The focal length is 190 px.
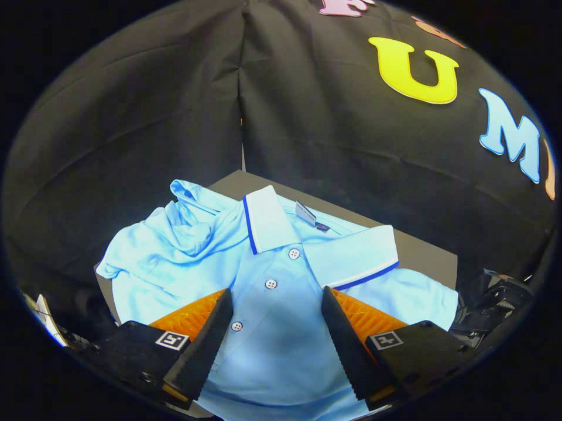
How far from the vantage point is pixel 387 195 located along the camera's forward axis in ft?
2.19

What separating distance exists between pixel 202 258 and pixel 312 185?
669 millimetres

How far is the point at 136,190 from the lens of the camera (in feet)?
1.70

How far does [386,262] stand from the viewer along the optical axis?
14.2cm

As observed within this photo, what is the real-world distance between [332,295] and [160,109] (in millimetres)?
683

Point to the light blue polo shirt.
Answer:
(277, 275)

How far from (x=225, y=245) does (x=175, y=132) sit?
54.9 centimetres

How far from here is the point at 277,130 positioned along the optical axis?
2.143 feet

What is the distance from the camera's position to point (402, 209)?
660 millimetres

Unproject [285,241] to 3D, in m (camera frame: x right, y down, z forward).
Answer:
(0.004, 0.034, 0.178)

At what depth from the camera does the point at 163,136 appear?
490 mm

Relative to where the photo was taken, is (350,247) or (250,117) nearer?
(350,247)

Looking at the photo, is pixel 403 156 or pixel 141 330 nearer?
pixel 141 330

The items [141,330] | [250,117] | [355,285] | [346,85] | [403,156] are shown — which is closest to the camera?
[141,330]

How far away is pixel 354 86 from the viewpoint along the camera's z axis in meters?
0.47

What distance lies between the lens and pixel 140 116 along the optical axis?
0.40 m

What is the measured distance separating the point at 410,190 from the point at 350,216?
0.54 m

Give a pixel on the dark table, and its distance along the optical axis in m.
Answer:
(423, 249), 0.188 m

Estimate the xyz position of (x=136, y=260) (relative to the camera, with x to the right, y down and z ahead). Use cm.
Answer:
(-15.4, 5.9, 15.5)
